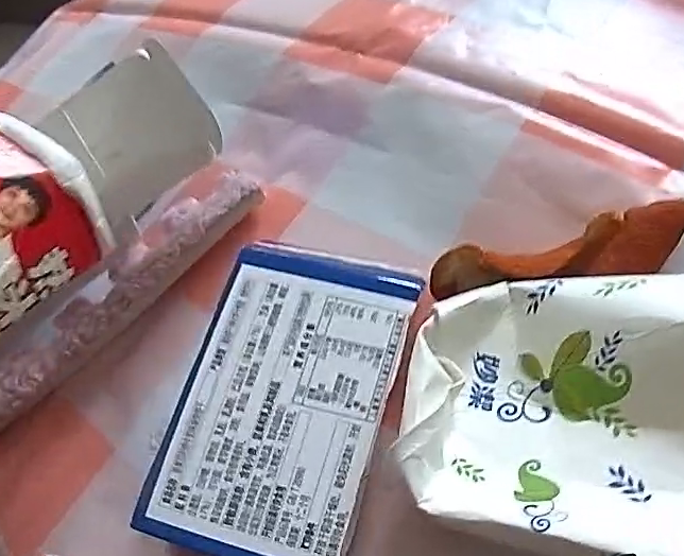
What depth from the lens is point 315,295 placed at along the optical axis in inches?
7.44

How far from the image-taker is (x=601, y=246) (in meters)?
0.17

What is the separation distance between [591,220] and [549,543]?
0.366 ft

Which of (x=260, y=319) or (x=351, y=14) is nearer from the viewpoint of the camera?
(x=260, y=319)

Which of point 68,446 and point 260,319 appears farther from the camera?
point 68,446

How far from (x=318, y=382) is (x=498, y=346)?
0.05 metres

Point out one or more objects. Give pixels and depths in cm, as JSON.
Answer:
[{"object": "blue-edged box", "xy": [274, 412], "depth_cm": 17.1}, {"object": "crushed white paper cup", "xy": [566, 417], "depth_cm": 14.7}]

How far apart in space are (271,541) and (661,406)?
0.10 metres

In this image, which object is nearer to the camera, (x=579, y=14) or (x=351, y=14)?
(x=579, y=14)

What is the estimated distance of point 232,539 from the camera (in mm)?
154

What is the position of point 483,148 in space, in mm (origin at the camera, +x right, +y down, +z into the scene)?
(49, -46, 223)

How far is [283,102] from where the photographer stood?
26.7 centimetres

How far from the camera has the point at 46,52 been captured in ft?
1.20

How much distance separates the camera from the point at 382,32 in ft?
0.89

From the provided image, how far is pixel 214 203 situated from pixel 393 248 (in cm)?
6.7

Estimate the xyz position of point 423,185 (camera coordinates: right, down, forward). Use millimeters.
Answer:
(28, -33, 226)

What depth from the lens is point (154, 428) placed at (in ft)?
0.68

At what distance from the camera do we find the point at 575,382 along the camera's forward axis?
148 mm
